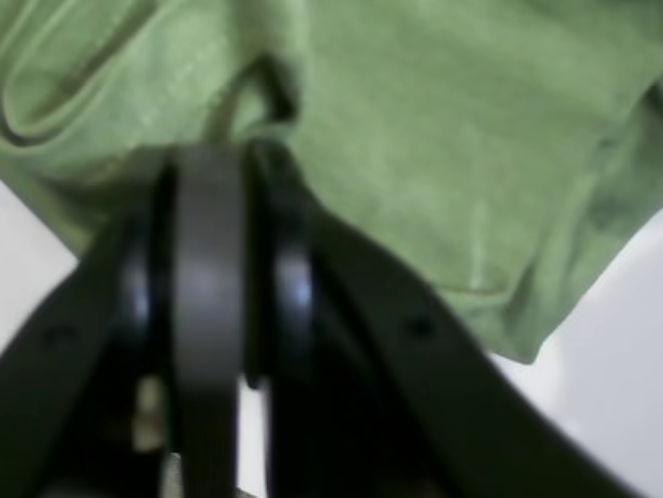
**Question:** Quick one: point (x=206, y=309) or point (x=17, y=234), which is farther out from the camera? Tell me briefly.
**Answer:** Point (x=17, y=234).

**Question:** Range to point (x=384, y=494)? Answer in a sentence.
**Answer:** The camera is 81 millimetres from point (x=384, y=494).

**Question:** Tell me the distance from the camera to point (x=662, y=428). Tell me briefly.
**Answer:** Estimated at 233 millimetres.

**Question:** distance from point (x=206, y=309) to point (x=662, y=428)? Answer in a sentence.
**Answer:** I get 175 millimetres.

